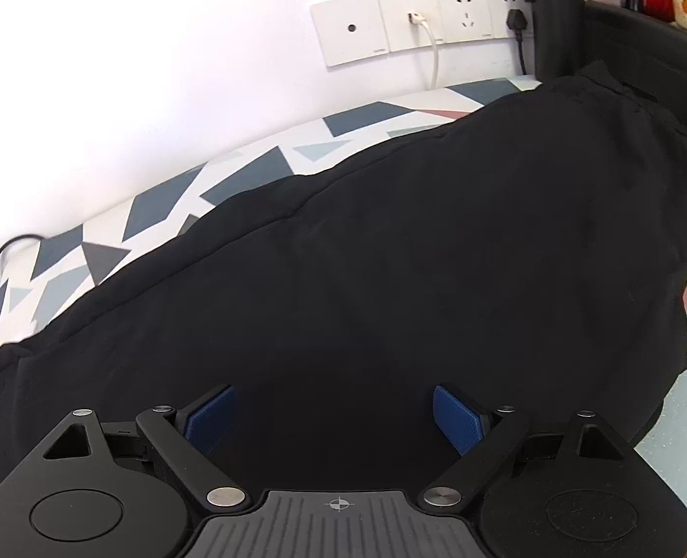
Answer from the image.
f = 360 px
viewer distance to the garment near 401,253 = 21 centimetres
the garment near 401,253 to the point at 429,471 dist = 12 centimetres
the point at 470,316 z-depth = 17 centimetres
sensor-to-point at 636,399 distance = 13 centimetres
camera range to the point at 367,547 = 4 centimetres
